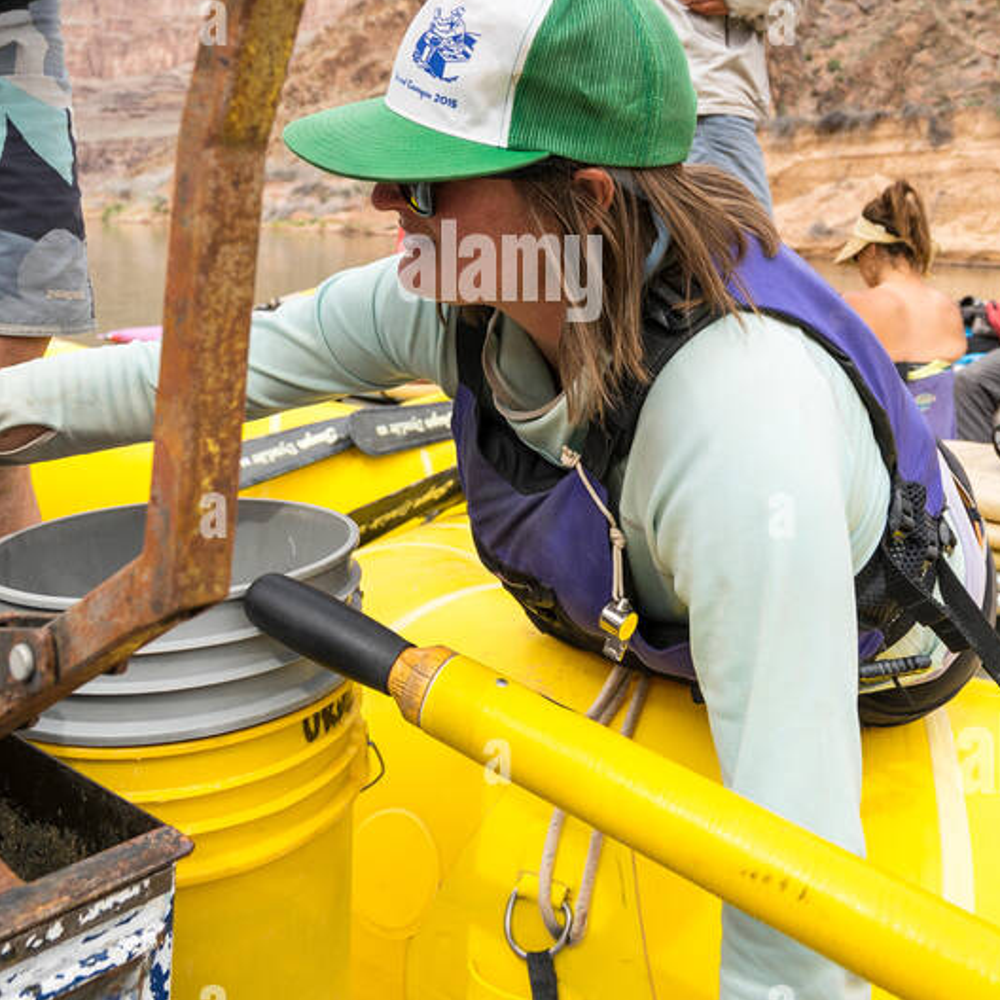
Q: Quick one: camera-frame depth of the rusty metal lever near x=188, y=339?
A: approx. 67.5 cm
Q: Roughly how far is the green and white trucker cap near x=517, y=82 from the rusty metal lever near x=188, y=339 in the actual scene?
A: approx. 31.0 cm
